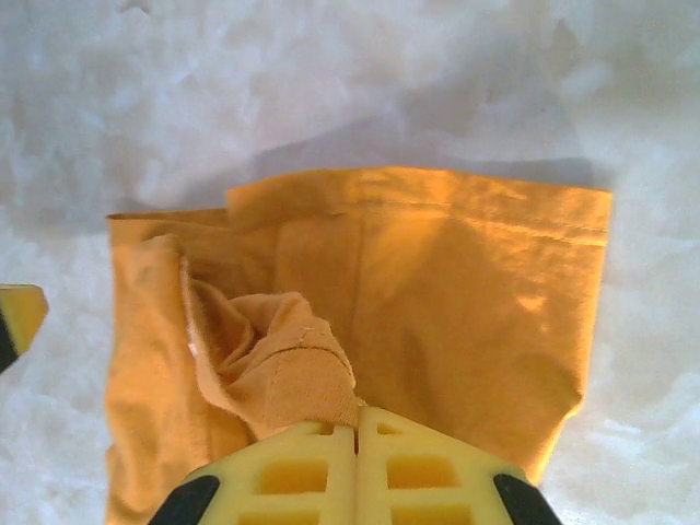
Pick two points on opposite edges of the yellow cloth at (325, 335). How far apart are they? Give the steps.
Physical span ≈ 22.2 cm
Opposite edges: (113, 358), (595, 307)
Apparent span = √((595 − 113)² + (358 − 307)²) = 485 px
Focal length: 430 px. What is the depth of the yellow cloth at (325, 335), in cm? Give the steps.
Depth = focal length × physical span / apparent span = 430 × 22.2 / 485 = 19.7 cm
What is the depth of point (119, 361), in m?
0.212
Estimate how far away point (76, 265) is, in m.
0.299
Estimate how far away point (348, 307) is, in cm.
20.8
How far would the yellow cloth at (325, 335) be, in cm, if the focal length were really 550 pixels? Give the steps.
Depth = focal length × physical span / apparent span = 550 × 22.2 / 485 = 25.2 cm
